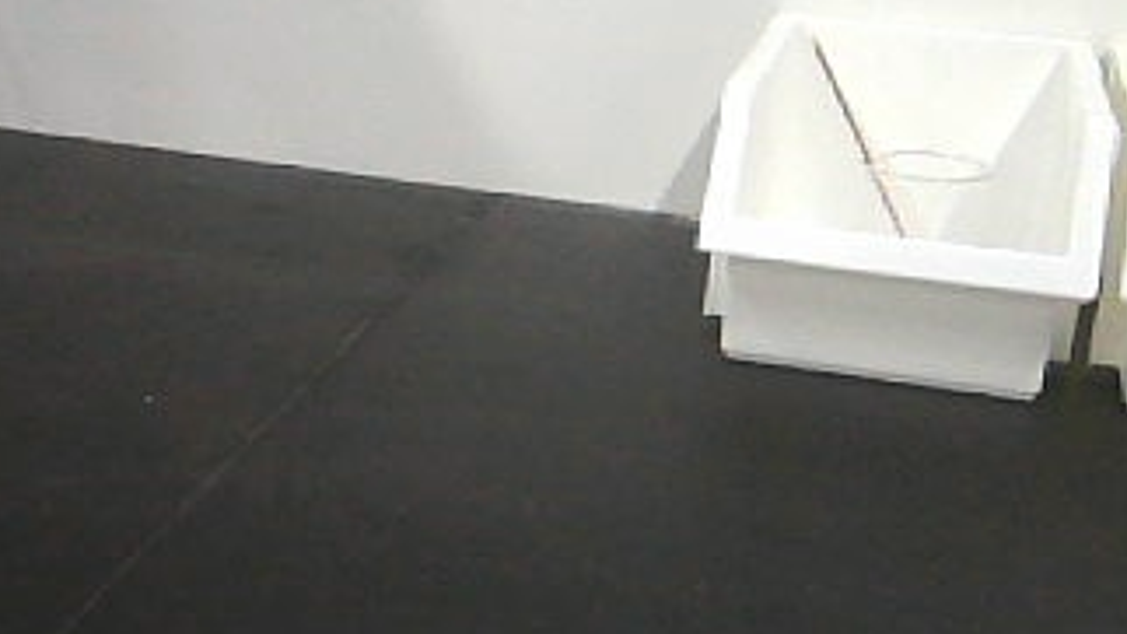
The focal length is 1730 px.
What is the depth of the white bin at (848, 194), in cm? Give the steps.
Real size ≈ 15.1 cm
Endpoints: (710, 177), (1102, 227)
Size in pixels = sqrt((1102 - 710)^2 + (227 - 177)^2) = 395 px
Depth = focal length * real size / size in pixels = 1730 * 15.1 / 395 = 66.1 cm
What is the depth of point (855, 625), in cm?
51.3
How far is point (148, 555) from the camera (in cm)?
53.4
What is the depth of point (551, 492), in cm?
59.0
